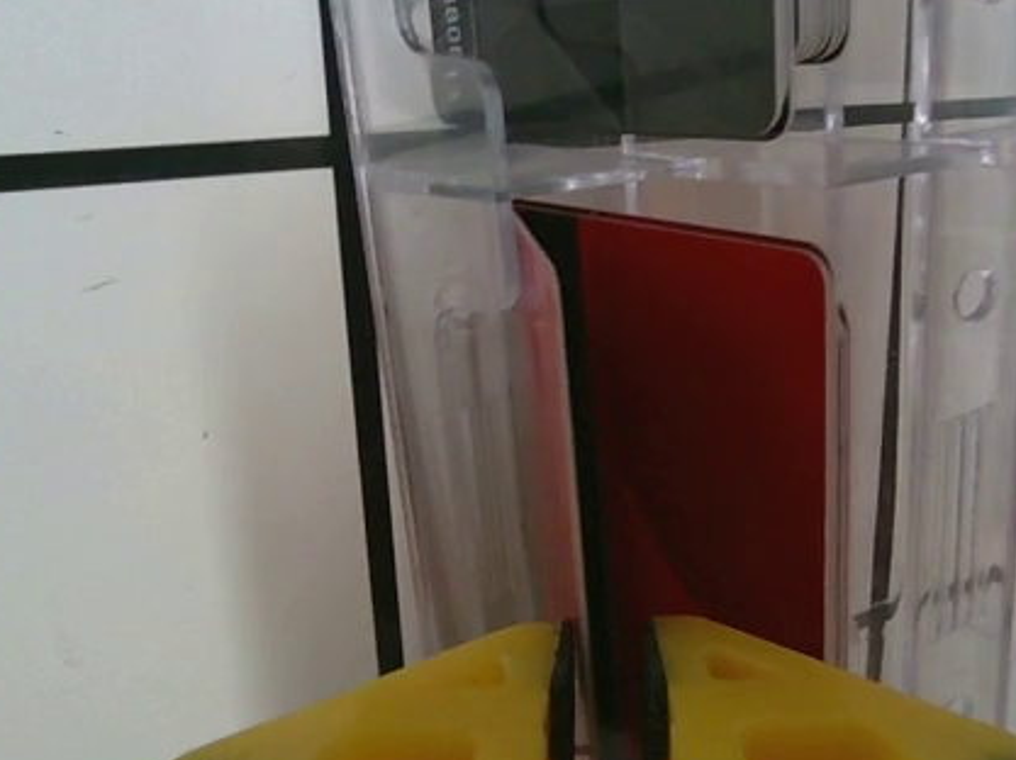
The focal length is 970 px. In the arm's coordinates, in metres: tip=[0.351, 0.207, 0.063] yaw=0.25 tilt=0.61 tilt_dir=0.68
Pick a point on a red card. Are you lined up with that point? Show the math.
Red card: at (712, 429)
Where the gripper would land if lowered straight down: (422, 508)
Offset right in the picture ≈ 0.016 m
Offset up in the picture ≈ 0.021 m
Picture right, in the arm's axes = (cos(yaw), sin(yaw)) = (cos(0.25), sin(0.25)) = (0.969, 0.247)
Picture up, in the arm's axes = (-sin(yaw), cos(yaw)) = (-0.247, 0.969)
Move = offset right * picture right + offset up * picture up = 0.016 * (0.969, 0.247) + 0.021 * (-0.247, 0.969) = (0.010, 0.024) m
Target = tip + move = (0.351, 0.207) + (0.010, 0.024) = (0.361, 0.231) m
Distance to move = sqrt(0.010^2 + 0.024^2) = 0.026 m
Lined up (within 0.02 m)? 0.026 >= 0.02, so no
